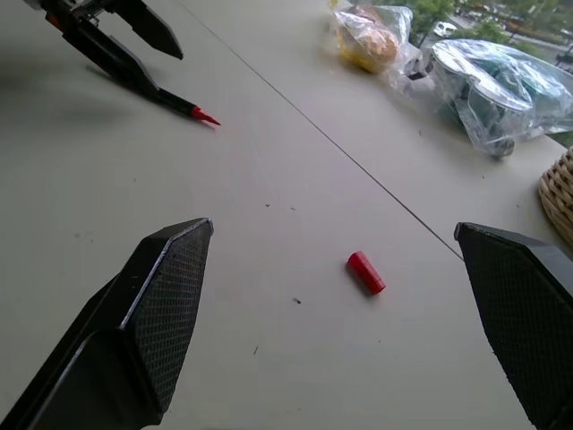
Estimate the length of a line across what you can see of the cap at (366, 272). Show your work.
Actual size ~ 3.2 cm
Edge pixels: (352, 255), (381, 291)
Apparent size = sqrt((381 - 352)**2 + (291 - 255)**2) = 46 px
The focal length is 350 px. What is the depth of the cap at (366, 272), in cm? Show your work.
Depth = focal length * actual size / apparent size = 350 * 3.2 / 46 = 24.3 cm
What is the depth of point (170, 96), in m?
0.323
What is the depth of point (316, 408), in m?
0.182
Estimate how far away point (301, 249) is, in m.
0.258
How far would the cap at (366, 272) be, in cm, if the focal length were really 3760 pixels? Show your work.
Depth = focal length * actual size / apparent size = 3760 * 3.2 / 46 = 261.6 cm
